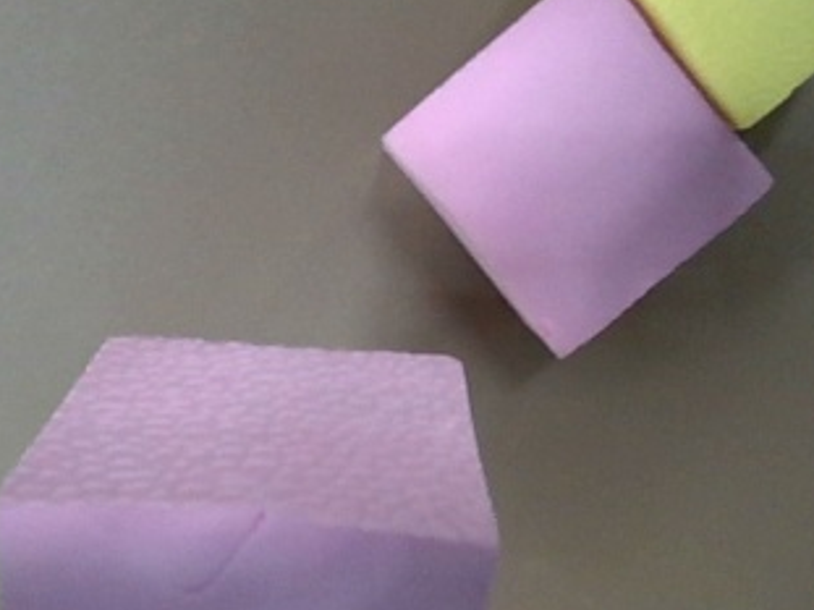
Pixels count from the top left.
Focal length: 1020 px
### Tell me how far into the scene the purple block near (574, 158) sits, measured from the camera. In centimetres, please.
Close to 22.0 cm.

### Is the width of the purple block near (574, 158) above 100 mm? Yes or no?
no

